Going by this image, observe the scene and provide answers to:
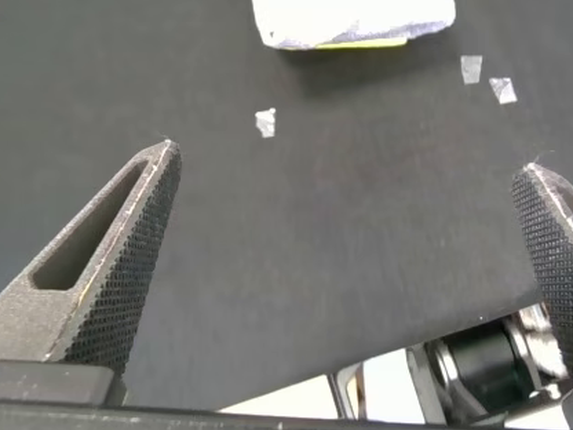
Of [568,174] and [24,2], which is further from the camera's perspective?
[24,2]

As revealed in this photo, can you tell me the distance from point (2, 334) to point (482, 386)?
0.40m

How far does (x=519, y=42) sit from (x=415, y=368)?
33.0 centimetres

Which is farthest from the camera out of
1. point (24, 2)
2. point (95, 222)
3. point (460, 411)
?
point (24, 2)

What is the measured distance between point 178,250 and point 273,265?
0.288ft

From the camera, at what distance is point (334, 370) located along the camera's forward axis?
15.25 inches

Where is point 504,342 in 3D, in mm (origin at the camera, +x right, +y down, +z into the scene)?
(195, 114, 389)

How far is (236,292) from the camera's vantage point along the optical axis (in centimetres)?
40.0

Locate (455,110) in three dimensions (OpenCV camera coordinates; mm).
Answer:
(163, -100, 420)

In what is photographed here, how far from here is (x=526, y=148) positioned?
0.41 metres

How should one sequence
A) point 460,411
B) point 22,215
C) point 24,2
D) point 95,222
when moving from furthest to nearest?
point 24,2 → point 22,215 → point 460,411 → point 95,222

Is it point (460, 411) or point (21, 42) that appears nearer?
point (460, 411)

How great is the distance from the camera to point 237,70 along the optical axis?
0.43m

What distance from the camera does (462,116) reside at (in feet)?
1.37

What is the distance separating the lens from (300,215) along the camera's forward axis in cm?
40.9

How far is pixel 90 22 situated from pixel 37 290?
1.488 ft

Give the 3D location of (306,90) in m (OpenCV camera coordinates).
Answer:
(0.020, -0.121, 0.430)

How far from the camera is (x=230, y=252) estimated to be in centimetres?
40.7

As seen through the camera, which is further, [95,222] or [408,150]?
[408,150]

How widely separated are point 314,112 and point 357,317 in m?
0.20

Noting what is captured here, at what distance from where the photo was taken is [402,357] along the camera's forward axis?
0.39 metres

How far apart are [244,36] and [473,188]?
26.6 cm

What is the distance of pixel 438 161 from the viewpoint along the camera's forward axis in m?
0.41
